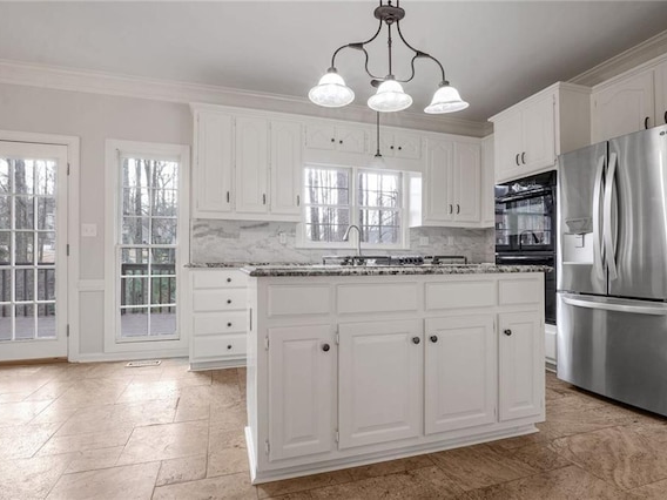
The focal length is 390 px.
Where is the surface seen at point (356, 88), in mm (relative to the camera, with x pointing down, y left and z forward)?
(-1636, -231, 3944)

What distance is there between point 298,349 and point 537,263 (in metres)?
2.45

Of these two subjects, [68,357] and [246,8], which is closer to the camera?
[246,8]

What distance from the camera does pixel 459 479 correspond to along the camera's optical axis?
1.72 meters

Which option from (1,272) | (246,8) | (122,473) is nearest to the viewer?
(122,473)

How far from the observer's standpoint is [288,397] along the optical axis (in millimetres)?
1688

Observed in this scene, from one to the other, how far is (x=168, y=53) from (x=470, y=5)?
2.38 meters

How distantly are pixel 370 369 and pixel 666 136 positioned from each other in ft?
7.22

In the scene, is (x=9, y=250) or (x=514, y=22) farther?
(x=9, y=250)

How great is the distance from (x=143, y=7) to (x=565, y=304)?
368cm

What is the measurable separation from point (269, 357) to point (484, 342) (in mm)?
1108

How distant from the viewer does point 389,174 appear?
455 centimetres

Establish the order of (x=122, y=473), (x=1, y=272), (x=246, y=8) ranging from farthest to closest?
(x=1, y=272), (x=246, y=8), (x=122, y=473)

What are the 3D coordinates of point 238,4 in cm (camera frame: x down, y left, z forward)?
(-165, 64, 261)

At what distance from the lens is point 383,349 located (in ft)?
6.04

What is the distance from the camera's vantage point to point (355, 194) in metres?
4.34

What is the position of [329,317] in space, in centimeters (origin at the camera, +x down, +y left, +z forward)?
(30, 2, 175)

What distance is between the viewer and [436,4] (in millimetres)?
2595

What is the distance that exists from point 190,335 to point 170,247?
1.00 m

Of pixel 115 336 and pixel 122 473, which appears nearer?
pixel 122 473

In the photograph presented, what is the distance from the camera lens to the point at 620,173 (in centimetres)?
253

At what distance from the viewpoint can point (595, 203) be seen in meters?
2.64

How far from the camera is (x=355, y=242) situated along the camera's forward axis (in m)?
4.35
